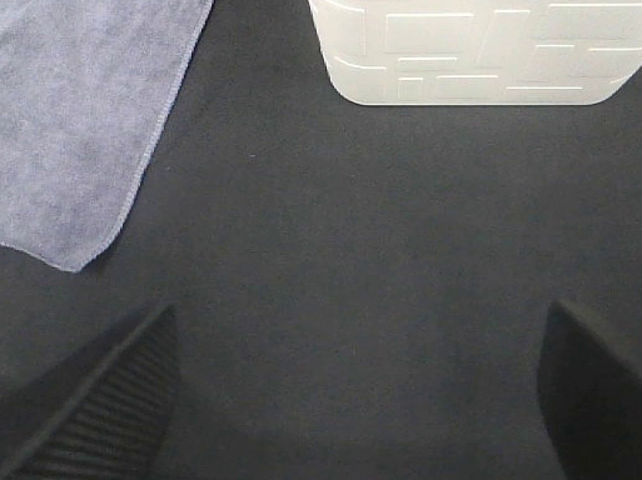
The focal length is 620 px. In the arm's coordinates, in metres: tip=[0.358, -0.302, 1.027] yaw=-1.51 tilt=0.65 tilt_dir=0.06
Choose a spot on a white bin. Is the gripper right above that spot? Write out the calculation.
White bin: pixel (446, 4)
Going straight down, the gripper lands at: (344, 360)
Error right in the image ≈ 0.050 m
Error up in the image ≈ 0.173 m
Image right, in the arm's axes = (cos(yaw), sin(yaw)) = (cos(-1.51), sin(-1.51)) = (0.061, -0.998)
Image up, in the arm's axes = (-sin(yaw), cos(yaw)) = (0.998, 0.061)
Move = error right × image right + error up × image up = 0.050 × (0.061, -0.998) + 0.173 × (0.998, 0.061) = (0.176, -0.039) m
Target = tip + move = (0.358, -0.302) + (0.176, -0.039) = (0.534, -0.341) m
Distance to move = √(0.176² + (-0.039)²) = 0.180 m
Lined up (within 0.02 m)? 0.180 ≥ 0.02, so no
